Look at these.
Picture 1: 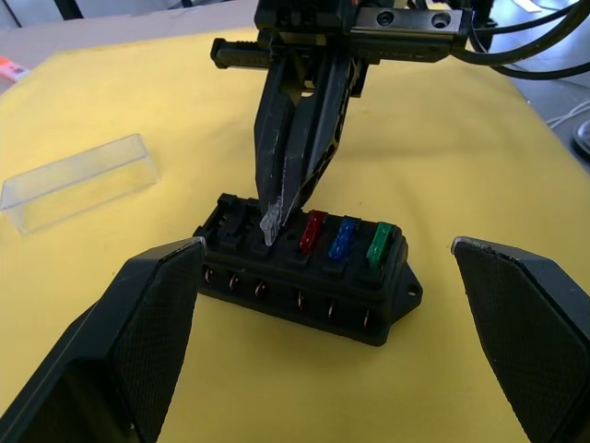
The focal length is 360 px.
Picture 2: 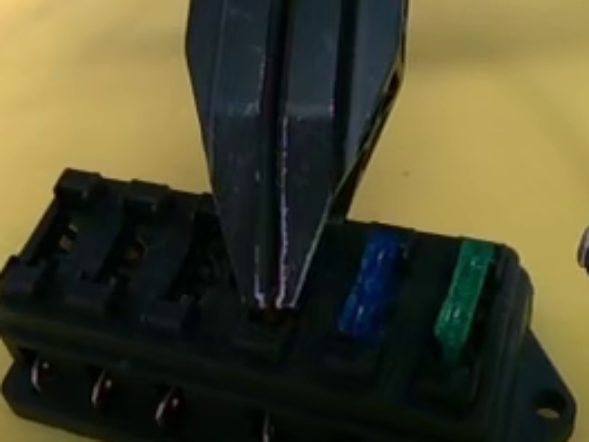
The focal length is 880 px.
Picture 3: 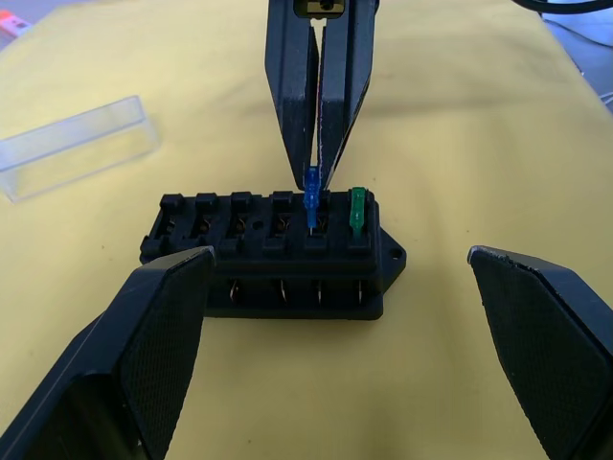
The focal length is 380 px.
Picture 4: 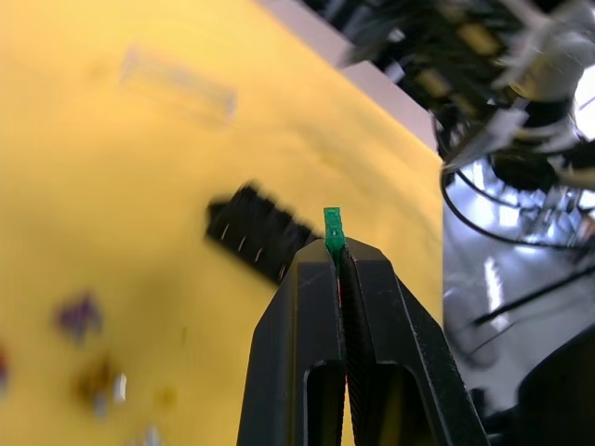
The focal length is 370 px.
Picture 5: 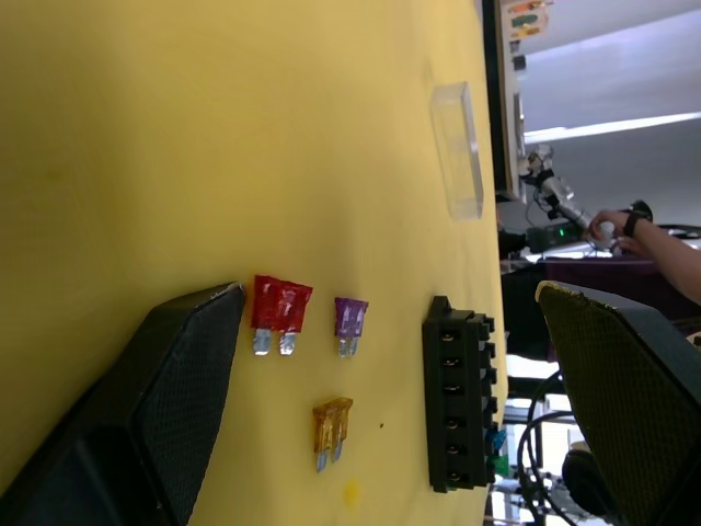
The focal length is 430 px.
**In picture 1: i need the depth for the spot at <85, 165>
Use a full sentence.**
From the look of it, the spot at <85, 165> is 0.250m from the camera.

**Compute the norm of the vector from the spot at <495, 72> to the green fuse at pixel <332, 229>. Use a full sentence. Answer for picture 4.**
The segment joining the spot at <495, 72> and the green fuse at pixel <332, 229> has a length of 0.163m.

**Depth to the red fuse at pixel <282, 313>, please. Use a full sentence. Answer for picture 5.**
The distance between the camera and the red fuse at pixel <282, 313> comes out to 0.112m.

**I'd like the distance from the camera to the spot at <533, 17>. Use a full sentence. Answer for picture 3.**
Looking through the camera, the spot at <533, 17> is about 0.269m away.

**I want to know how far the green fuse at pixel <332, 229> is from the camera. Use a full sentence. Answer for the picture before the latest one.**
The depth of the green fuse at pixel <332, 229> is 0.097m.

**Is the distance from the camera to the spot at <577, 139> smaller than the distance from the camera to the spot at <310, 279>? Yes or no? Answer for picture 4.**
no

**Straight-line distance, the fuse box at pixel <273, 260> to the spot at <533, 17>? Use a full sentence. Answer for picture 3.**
The distance of the fuse box at pixel <273, 260> from the spot at <533, 17> is about 0.275m.

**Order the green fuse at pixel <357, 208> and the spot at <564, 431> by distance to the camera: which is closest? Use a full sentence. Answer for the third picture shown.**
Comparing the green fuse at pixel <357, 208> with the spot at <564, 431>, the nearer to the camera is the spot at <564, 431>.

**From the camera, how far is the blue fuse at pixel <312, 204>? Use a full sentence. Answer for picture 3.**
Relative to the camera, the blue fuse at pixel <312, 204> sits at a depth of 0.132m.

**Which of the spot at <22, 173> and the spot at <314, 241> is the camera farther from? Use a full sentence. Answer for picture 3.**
Of the spot at <22, 173> and the spot at <314, 241>, the one with the larger depth is the spot at <22, 173>.

